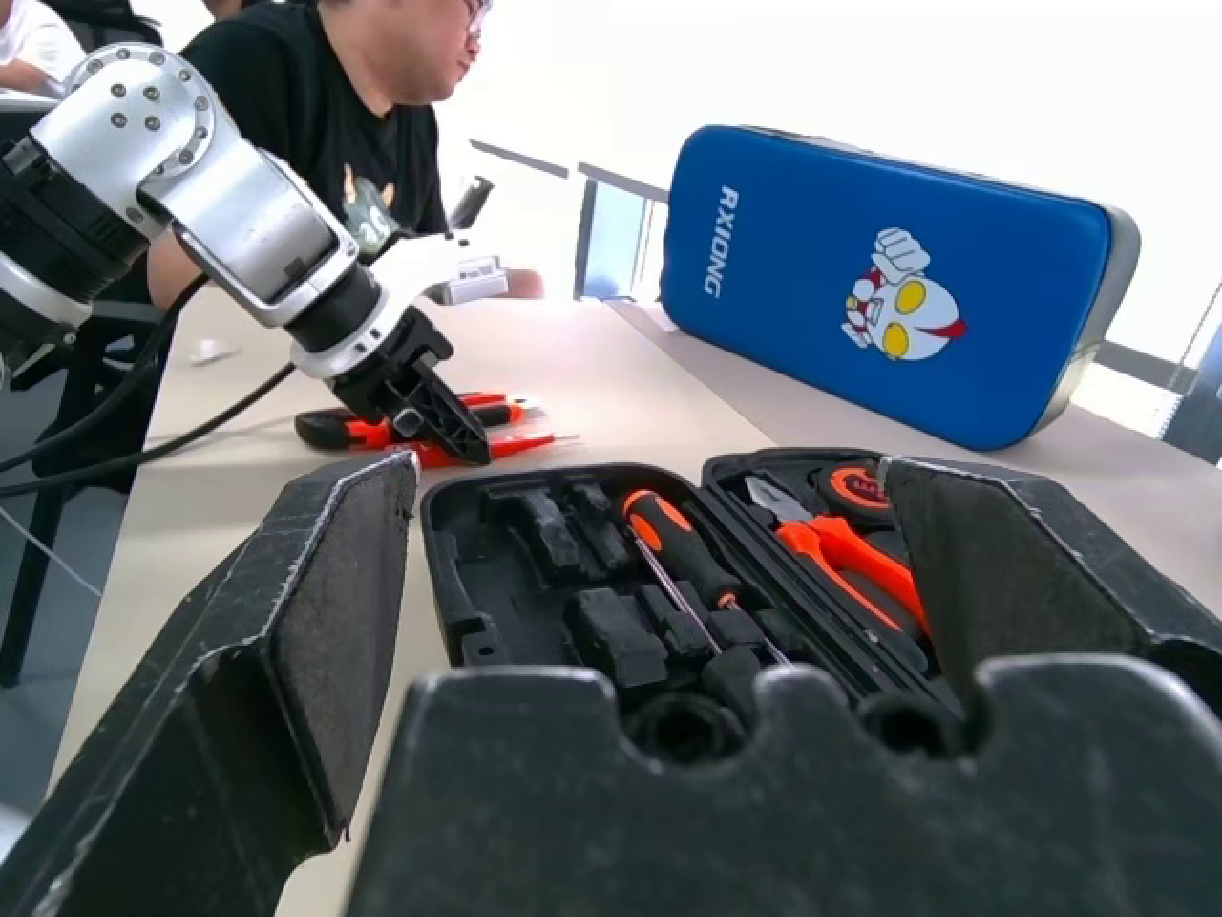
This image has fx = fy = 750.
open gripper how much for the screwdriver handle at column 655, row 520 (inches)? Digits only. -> 0.9
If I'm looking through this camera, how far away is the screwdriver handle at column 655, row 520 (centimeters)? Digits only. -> 36.1
